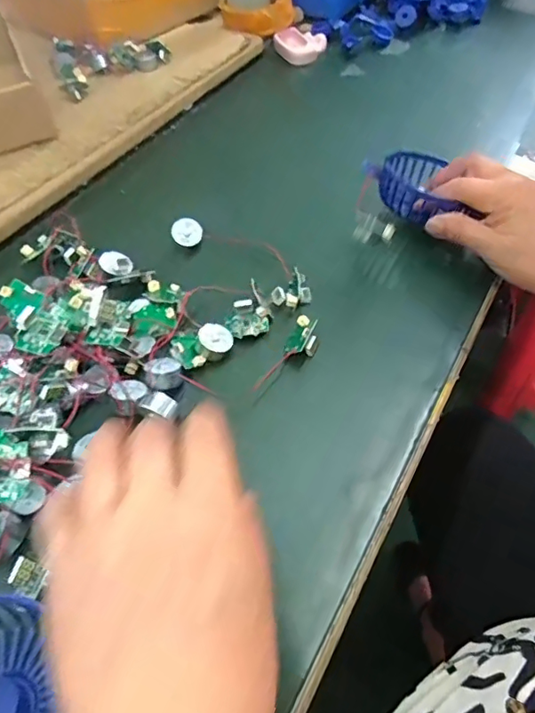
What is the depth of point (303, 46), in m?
0.62
